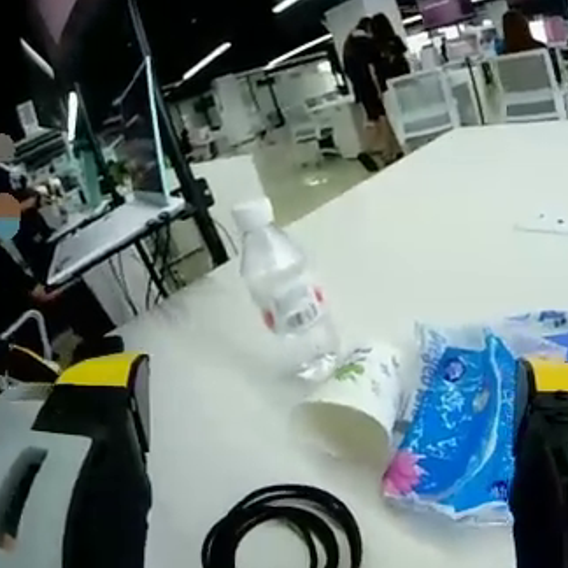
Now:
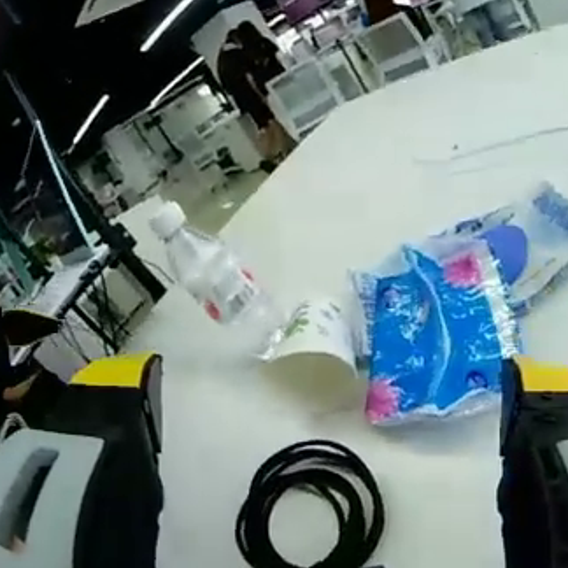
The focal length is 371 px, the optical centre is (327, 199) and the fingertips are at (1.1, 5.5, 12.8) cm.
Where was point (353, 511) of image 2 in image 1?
[328, 564]
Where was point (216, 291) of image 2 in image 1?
[277, 304]
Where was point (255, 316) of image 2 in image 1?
[310, 336]
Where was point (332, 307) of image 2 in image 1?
[392, 362]
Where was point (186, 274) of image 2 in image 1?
[252, 269]
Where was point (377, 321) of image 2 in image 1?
[430, 390]
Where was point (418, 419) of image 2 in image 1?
[429, 512]
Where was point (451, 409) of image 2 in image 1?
[465, 515]
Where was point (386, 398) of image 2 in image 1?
[408, 474]
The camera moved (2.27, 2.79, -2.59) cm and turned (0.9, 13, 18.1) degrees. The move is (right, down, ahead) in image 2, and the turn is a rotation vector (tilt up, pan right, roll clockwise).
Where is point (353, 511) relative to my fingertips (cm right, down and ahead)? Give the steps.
Same point in image 1: (328, 564)
Lens distortion: too large to triangulate
Depth ≈ 16.1 cm
Right of the camera ≈ 1.5 cm
Down from the camera ≈ 18.5 cm
From the fingertips = (right, down, depth) - fingertips = (1.5, 18.5, 16.1) - (1.1, 5.5, 12.8) = (0.4, 13.0, 3.3) cm
Would closing now pinch that exact spot? no
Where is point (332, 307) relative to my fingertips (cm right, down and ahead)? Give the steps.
Same point in image 1: (392, 362)
Lens distortion: too large to triangulate
Depth ≈ 28.8 cm
Right of the camera ≈ 0.4 cm
Down from the camera ≈ 8.7 cm
From the fingertips = (right, down, depth) - fingertips = (0.4, 8.7, 28.8) - (1.1, 5.5, 12.8) = (-0.7, 3.2, 16.0) cm
Would closing now pinch that exact spot? no
